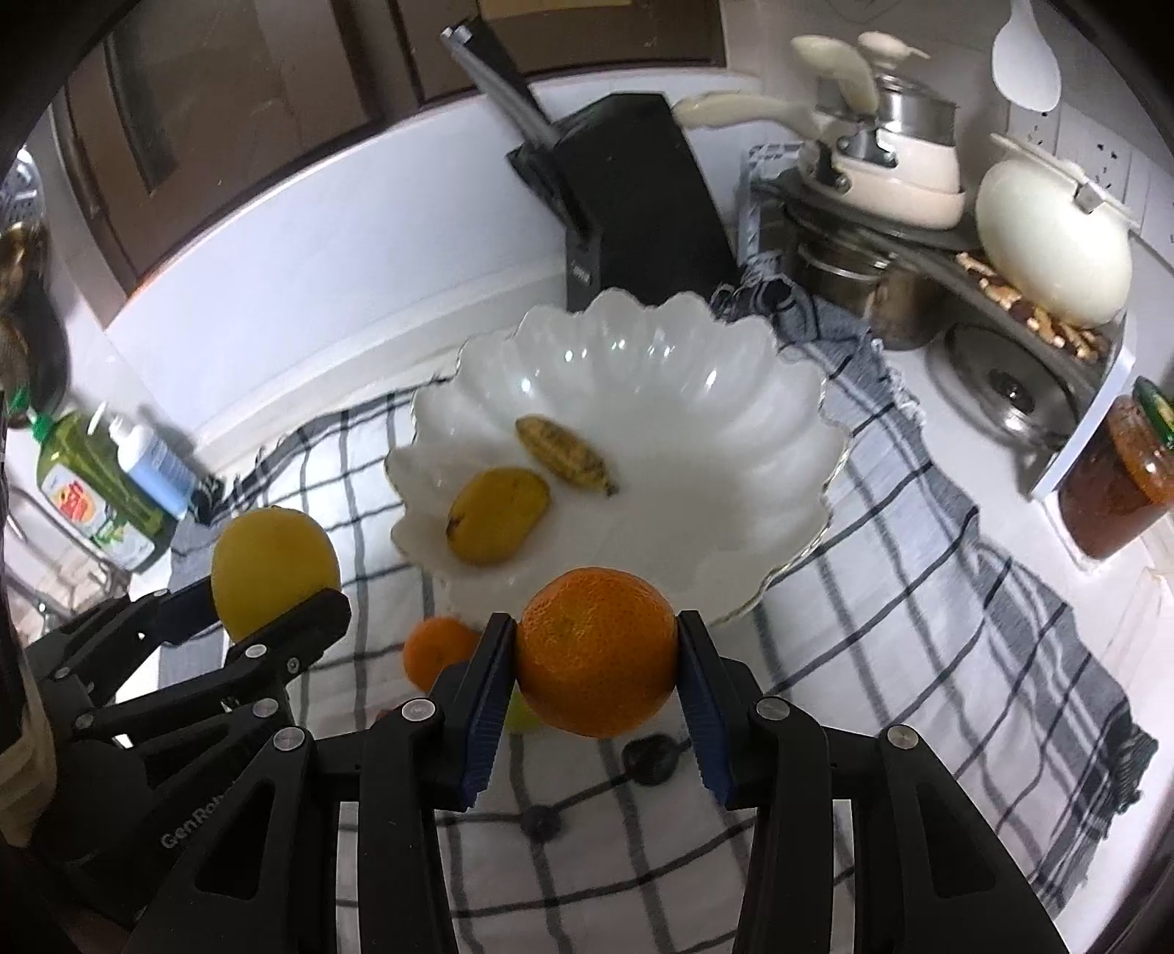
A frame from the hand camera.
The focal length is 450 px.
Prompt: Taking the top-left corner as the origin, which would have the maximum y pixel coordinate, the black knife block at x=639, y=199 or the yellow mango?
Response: the yellow mango

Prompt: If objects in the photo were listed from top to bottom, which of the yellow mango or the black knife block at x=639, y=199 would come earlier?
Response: the black knife block

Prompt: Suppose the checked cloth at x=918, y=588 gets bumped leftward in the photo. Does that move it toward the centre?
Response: yes

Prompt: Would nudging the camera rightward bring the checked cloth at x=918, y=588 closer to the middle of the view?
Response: yes

